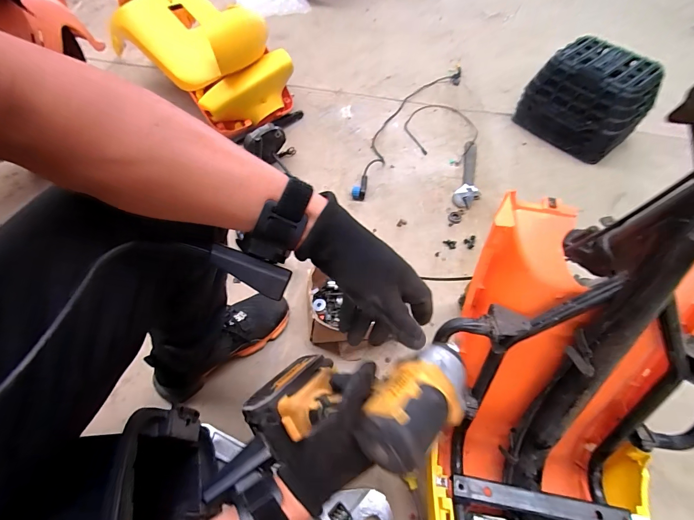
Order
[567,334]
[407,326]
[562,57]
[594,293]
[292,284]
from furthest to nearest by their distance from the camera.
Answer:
[562,57]
[292,284]
[567,334]
[594,293]
[407,326]

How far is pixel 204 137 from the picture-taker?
0.240 meters

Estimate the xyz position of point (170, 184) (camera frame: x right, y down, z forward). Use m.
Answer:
(-0.121, -0.052, 0.231)

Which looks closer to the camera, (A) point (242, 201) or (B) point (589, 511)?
(A) point (242, 201)

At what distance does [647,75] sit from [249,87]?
1.112 m

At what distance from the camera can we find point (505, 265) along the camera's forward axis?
410 millimetres

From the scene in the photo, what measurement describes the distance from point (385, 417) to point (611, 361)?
27.3 cm

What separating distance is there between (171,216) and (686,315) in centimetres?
57.9

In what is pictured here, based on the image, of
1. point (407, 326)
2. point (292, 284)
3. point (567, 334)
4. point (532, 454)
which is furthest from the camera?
point (292, 284)

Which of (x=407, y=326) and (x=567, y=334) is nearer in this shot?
(x=407, y=326)

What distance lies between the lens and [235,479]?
1.035 ft

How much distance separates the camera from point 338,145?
1.093 metres

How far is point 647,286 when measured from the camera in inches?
12.41

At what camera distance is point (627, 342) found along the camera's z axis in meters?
0.347

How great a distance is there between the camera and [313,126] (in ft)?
3.768

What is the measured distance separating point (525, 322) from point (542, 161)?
0.836 m

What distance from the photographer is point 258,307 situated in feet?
2.146

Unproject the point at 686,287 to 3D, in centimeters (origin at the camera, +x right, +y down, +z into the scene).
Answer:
(41.1, 3.4, 40.8)

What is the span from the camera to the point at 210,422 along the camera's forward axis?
1.943 ft

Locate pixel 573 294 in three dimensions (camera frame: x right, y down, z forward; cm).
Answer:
(25.2, 3.8, 37.6)

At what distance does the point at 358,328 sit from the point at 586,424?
43.6cm

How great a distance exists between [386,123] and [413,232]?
450 mm

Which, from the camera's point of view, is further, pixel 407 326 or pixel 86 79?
pixel 407 326
